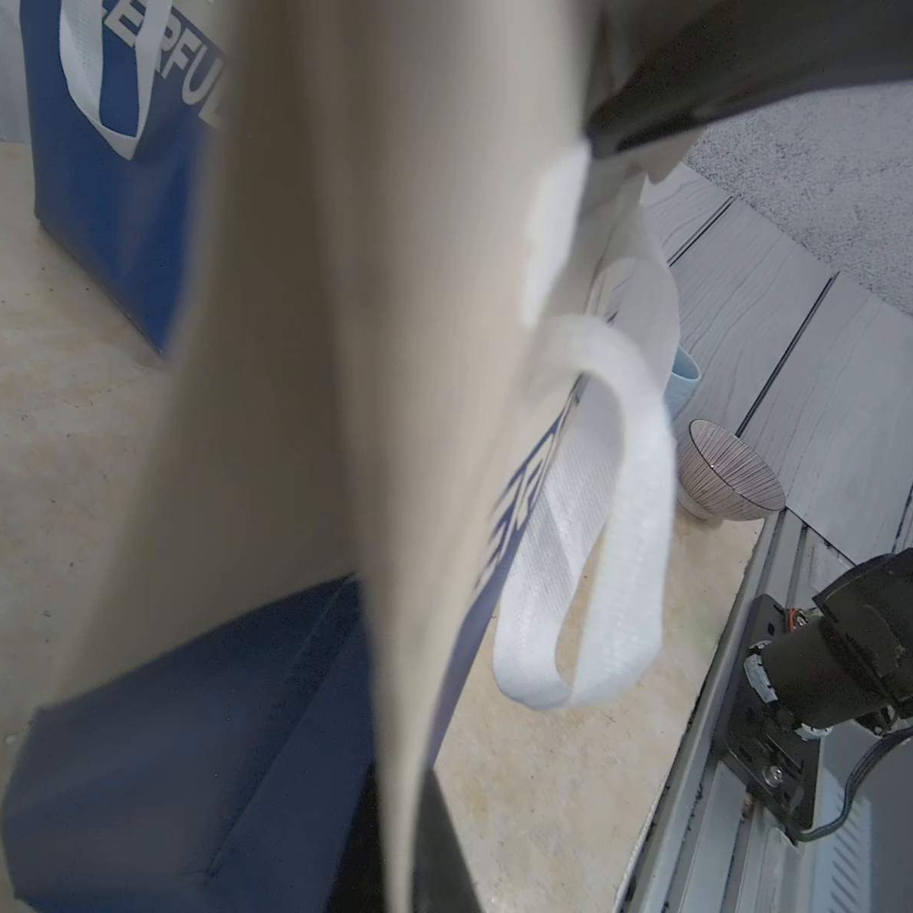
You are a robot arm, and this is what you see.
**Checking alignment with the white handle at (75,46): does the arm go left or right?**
left

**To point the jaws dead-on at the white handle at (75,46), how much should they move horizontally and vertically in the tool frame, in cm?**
16.6 centimetres left, then 16.0 centimetres up

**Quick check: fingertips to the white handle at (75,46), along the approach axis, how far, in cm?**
roughly 28.1 centimetres

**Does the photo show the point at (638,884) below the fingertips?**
yes

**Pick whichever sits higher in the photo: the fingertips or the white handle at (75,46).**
the white handle at (75,46)

